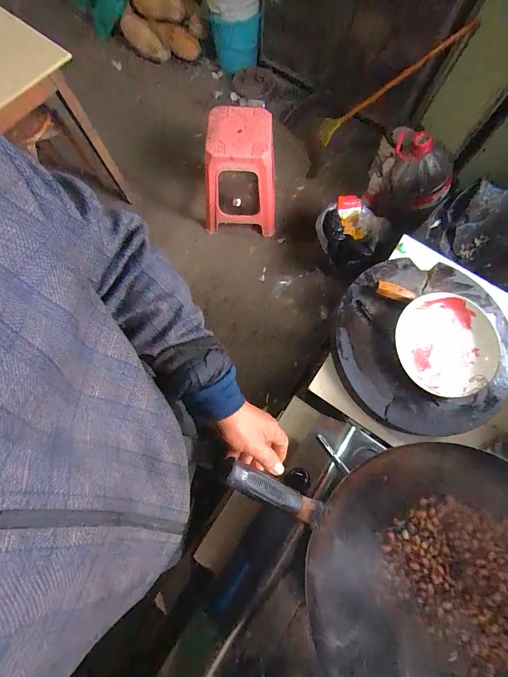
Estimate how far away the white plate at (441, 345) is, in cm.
59.5
